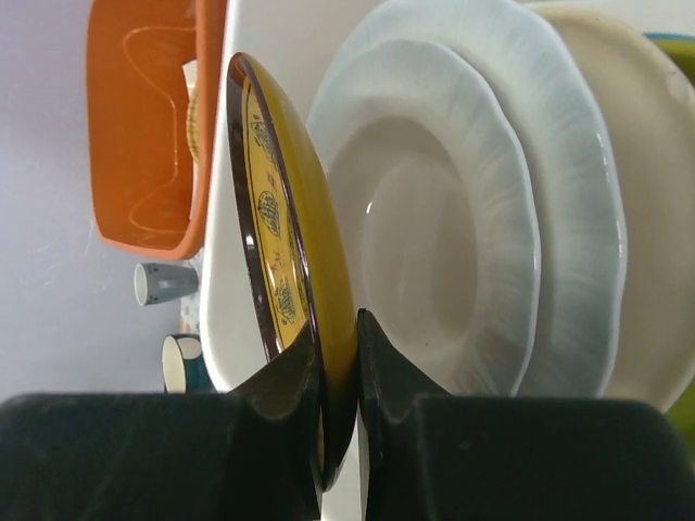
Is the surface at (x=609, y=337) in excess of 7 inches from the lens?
No
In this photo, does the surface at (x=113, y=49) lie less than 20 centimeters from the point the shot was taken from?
No
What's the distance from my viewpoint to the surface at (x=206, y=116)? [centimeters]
Roughly 25.1 centimeters from the viewpoint.
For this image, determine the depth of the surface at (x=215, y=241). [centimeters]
Around 25.6 centimeters.
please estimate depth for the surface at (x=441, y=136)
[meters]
The camera is 0.151 meters from the surface at (x=441, y=136).
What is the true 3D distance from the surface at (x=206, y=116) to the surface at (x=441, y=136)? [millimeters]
roughly 159 millimeters
